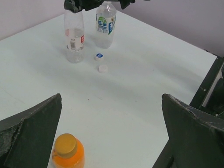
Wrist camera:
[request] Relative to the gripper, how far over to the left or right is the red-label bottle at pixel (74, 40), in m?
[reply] 0.121 m to the left
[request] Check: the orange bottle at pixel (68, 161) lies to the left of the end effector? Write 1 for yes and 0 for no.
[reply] 1
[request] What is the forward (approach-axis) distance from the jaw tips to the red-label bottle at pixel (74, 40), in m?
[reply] 0.360 m
